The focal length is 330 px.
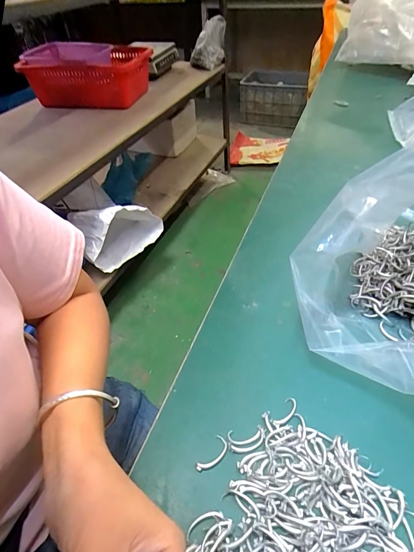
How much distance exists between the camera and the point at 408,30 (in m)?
0.864

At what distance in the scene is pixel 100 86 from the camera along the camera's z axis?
4.304ft

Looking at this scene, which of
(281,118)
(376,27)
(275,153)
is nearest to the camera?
(376,27)

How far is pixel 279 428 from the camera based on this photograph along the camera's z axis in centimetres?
27.8

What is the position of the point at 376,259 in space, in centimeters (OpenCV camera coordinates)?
(20.1, -2.0, 39.1)

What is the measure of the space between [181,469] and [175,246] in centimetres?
137.7

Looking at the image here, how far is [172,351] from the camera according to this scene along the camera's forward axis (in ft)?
3.901

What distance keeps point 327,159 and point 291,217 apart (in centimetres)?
22.3

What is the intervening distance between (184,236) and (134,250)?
1.656 ft

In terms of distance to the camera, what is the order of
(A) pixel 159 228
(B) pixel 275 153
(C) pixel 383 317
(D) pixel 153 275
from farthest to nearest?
(B) pixel 275 153 → (D) pixel 153 275 → (A) pixel 159 228 → (C) pixel 383 317

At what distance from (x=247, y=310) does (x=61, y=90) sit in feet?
4.611

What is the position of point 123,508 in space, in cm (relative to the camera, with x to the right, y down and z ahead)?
(-4.6, 12.9, 18.2)

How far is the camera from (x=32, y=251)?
0.915 feet

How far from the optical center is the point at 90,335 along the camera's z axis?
0.316 meters

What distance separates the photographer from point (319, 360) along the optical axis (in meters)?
0.330

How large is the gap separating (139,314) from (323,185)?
3.081 feet

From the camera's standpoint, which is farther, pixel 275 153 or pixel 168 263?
pixel 275 153

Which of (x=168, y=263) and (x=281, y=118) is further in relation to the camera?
(x=281, y=118)

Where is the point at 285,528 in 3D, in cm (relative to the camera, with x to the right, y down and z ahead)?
(5.5, 17.6, 22.9)

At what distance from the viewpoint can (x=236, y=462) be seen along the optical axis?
0.264 m

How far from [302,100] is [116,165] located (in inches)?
60.05

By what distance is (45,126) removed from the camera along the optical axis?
1.360 metres

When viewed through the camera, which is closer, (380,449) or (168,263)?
(380,449)
